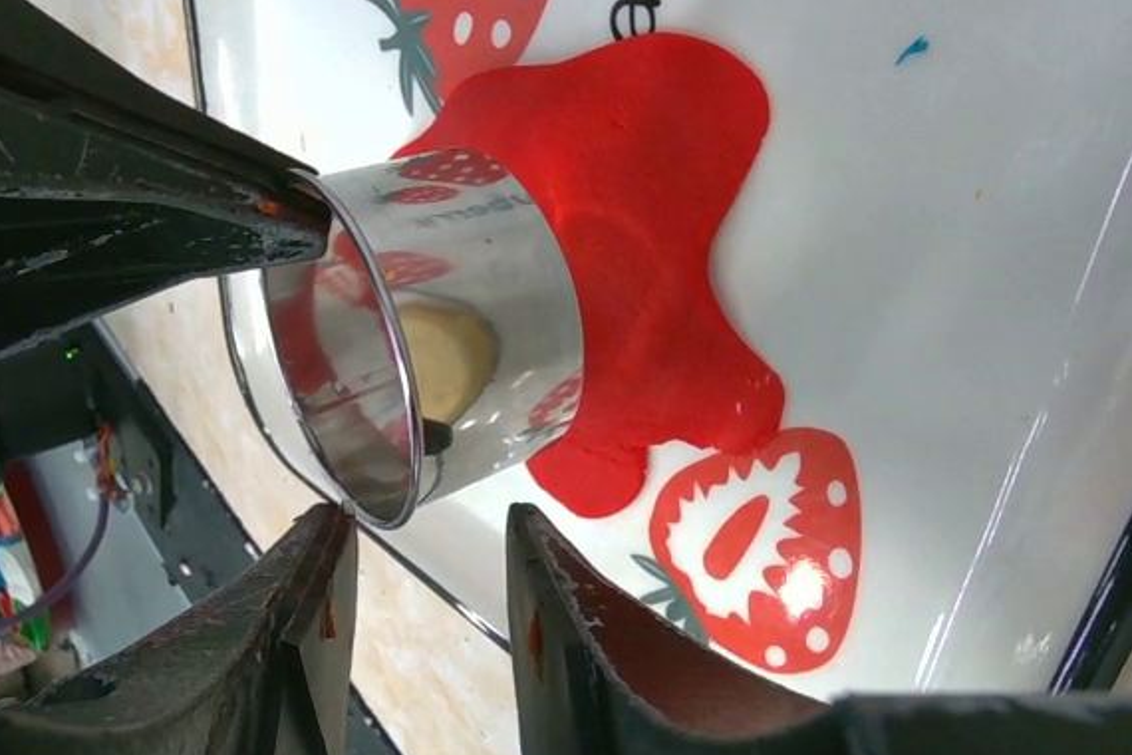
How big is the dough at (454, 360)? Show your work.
Actual span ~ 1.9 cm
Edges: (441, 301), (466, 410)
Span in pixels = sqrt((466 - 441)**2 + (410 - 301)**2) = 112 px
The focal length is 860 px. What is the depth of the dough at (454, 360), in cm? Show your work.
Distance = focal length * actual span / span in pixels = 860 * 1.9 / 112 = 14.6 cm
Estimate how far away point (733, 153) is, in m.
0.148
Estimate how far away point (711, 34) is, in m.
0.145
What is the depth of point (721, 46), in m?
0.144
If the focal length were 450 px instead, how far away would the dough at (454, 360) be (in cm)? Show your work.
Distance = focal length * actual span / span in pixels = 450 * 1.9 / 112 = 7.6 cm
